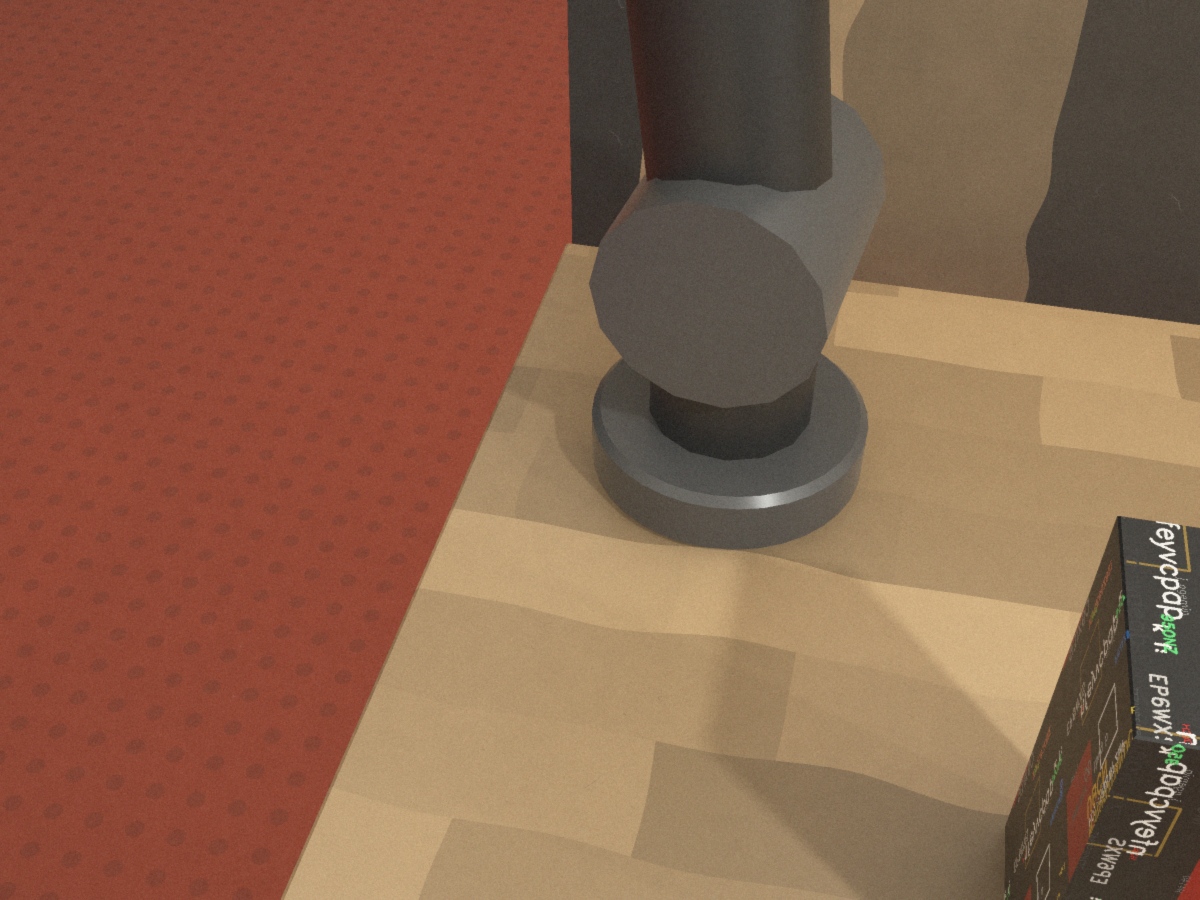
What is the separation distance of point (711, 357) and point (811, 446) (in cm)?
9.4

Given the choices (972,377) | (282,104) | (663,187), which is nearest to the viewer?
(663,187)

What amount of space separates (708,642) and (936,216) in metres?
0.353

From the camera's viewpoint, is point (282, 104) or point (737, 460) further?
point (282, 104)

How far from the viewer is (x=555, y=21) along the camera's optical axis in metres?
2.973

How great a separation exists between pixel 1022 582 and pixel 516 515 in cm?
24.1

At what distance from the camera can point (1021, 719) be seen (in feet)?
1.908

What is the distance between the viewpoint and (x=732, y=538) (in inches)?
25.32

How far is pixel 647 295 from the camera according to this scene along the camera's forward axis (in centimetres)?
57.8

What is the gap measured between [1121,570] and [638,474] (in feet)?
0.900

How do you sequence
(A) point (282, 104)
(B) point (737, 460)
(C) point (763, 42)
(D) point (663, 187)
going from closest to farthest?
(C) point (763, 42), (D) point (663, 187), (B) point (737, 460), (A) point (282, 104)

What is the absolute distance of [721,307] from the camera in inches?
22.35

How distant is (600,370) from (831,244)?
21.7 centimetres

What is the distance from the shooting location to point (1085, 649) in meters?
0.441

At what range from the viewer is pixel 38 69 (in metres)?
2.822

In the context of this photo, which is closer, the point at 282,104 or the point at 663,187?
the point at 663,187

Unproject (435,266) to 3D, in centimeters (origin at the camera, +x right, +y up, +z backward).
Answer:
(-27.6, 30.8, -230.9)

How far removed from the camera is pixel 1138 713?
14.51 inches

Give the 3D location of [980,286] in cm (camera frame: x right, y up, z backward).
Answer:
(23.8, 10.2, -85.9)

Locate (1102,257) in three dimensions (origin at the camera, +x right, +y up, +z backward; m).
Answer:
(0.302, 0.116, -0.826)

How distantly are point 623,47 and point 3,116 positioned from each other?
7.395 feet

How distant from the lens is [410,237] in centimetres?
237.2

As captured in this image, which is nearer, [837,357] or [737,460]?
[737,460]
